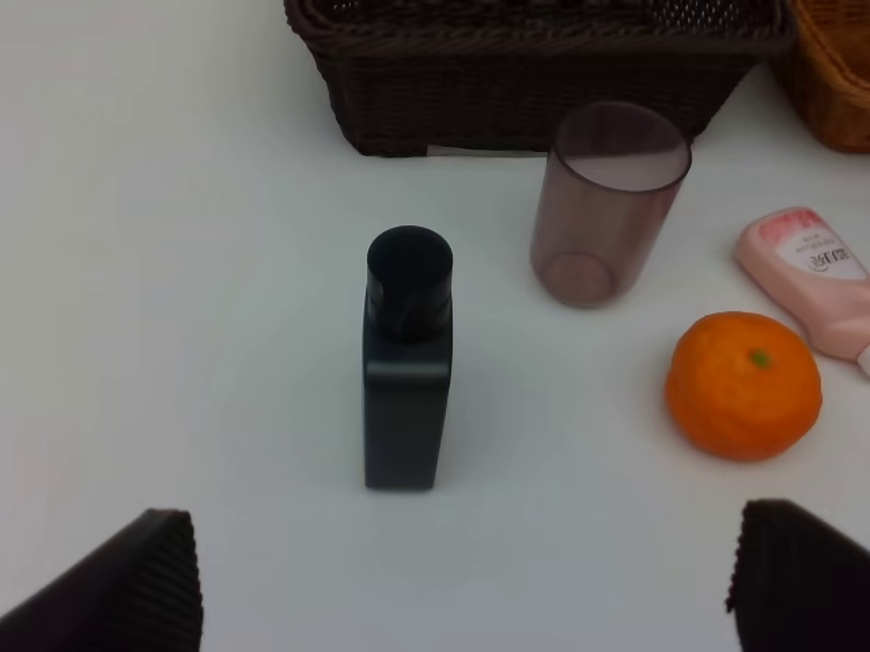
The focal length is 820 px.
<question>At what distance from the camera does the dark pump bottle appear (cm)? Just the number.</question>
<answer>29.6</answer>
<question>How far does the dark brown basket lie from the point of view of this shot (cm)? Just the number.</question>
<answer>46.8</answer>
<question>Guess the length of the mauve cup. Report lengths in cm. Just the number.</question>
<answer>11.4</answer>
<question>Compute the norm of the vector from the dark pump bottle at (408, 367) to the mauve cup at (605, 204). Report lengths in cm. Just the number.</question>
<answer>14.7</answer>
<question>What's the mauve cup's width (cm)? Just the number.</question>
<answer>6.4</answer>
